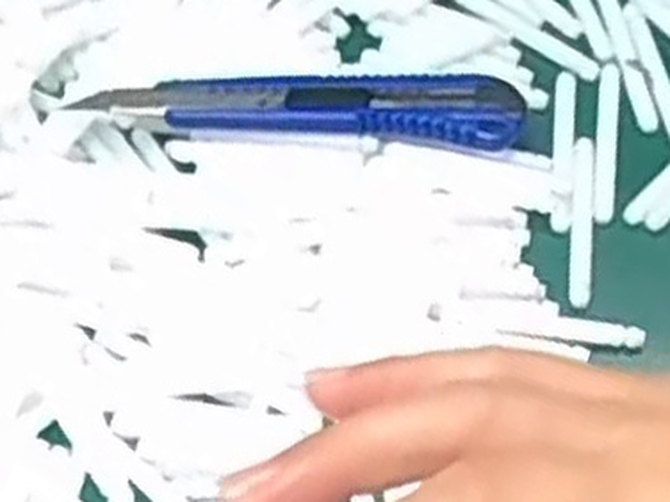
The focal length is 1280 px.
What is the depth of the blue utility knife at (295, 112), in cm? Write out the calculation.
Edges: (77, 100), (525, 124)
Real size parallel to the image plane ≈ 14.1 cm
Apparent size = √((525 − 77)² + (124 − 100)²) = 449 px
Distance from the camera = focal length × real size / apparent size = 1280 × 14.1 / 449 = 40.2 cm
